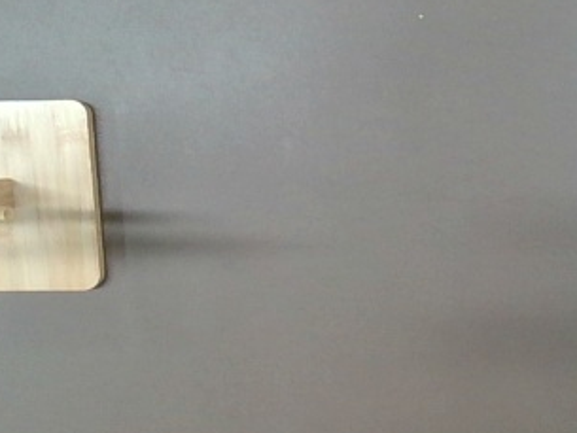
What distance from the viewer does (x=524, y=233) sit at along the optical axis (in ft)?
1.98

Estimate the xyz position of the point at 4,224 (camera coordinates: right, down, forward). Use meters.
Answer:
(-0.239, 0.007, 0.653)

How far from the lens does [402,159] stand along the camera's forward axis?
0.61 metres

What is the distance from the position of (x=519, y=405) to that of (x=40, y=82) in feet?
1.62

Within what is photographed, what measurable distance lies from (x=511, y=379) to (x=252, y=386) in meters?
0.23

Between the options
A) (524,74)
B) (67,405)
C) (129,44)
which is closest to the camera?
(524,74)

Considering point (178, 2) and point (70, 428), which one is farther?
point (70, 428)

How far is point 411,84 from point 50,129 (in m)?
0.30

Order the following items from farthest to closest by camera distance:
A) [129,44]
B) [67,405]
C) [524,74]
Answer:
[67,405]
[129,44]
[524,74]

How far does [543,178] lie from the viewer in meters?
0.60

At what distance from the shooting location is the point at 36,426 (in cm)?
68.2

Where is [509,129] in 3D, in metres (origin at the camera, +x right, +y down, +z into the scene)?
(0.184, -0.072, 0.597)

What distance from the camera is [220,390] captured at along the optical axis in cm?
65.6

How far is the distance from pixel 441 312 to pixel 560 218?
0.13 m

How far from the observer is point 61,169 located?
640mm

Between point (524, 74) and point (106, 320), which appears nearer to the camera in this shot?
point (524, 74)

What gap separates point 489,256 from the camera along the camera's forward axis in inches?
24.06

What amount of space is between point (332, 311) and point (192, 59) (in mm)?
241

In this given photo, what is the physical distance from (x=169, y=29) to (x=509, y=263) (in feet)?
1.13

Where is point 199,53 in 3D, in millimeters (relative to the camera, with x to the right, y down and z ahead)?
(-71, -133, 624)

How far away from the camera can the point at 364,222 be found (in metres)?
0.62

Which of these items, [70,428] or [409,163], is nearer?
[409,163]

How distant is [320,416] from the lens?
0.65 meters
